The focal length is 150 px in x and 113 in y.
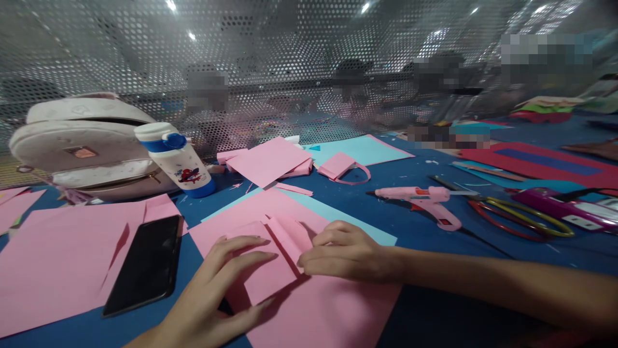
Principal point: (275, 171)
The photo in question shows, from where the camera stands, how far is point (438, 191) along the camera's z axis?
236 millimetres

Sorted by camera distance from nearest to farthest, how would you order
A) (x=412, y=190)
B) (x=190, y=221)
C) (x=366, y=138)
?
(x=412, y=190), (x=190, y=221), (x=366, y=138)

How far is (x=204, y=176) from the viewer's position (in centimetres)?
34.3

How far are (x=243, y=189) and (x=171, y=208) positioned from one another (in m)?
0.167

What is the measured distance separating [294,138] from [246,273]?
1.482 ft

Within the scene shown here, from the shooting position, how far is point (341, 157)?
1.384 feet

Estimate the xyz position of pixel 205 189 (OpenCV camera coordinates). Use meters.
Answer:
(-0.172, 0.058, 0.366)

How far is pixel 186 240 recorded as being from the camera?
0.279 meters

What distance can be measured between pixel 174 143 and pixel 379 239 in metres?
0.414

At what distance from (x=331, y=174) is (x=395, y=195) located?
0.456 ft

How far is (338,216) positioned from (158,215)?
1.238ft

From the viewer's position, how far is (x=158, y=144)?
25.4cm

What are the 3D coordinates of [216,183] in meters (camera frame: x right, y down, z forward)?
(-0.166, 0.046, 0.423)

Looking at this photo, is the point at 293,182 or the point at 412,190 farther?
the point at 293,182

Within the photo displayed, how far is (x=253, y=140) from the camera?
1.963ft

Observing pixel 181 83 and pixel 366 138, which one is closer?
pixel 366 138

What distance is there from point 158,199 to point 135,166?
10.8 centimetres

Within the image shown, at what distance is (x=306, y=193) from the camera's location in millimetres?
361

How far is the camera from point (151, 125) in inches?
10.12

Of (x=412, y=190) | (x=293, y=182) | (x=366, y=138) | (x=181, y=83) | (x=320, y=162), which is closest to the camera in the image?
(x=412, y=190)

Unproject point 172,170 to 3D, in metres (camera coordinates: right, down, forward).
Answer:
(-0.203, -0.002, 0.295)

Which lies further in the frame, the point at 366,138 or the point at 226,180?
the point at 366,138

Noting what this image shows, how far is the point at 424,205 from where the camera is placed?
260 mm
